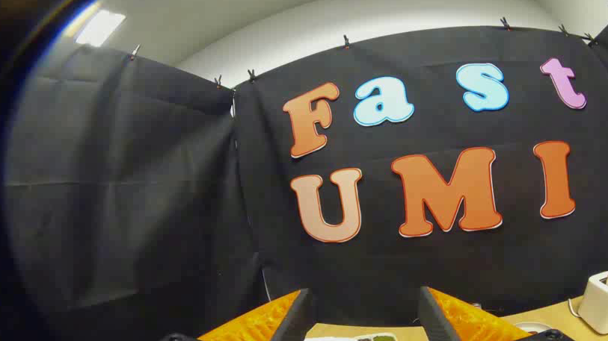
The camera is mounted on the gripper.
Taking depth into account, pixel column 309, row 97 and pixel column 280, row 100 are 19.4 centimetres apart.
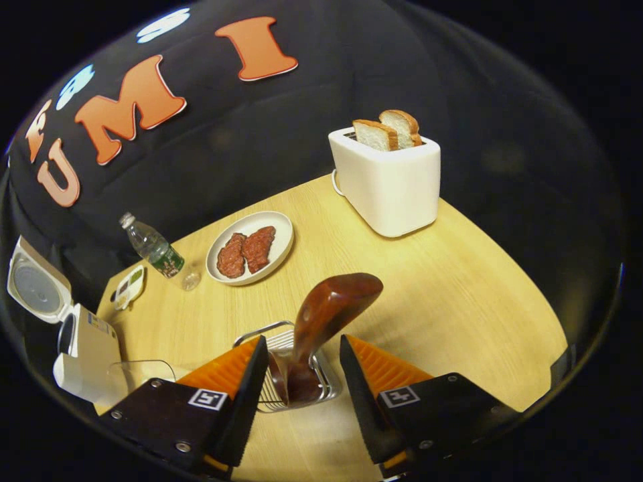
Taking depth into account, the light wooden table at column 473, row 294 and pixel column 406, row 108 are 60.0 centimetres apart.
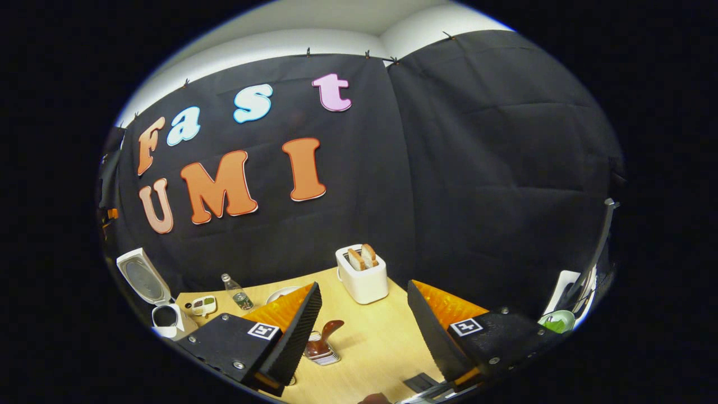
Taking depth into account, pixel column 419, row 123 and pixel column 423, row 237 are 64.7 centimetres apart.
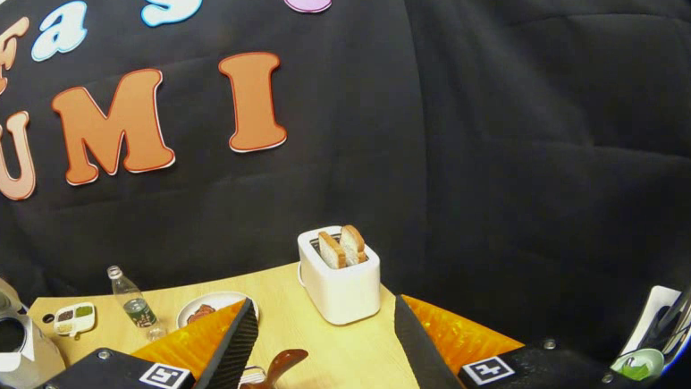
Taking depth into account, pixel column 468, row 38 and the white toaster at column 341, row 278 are 73.2 centimetres apart.
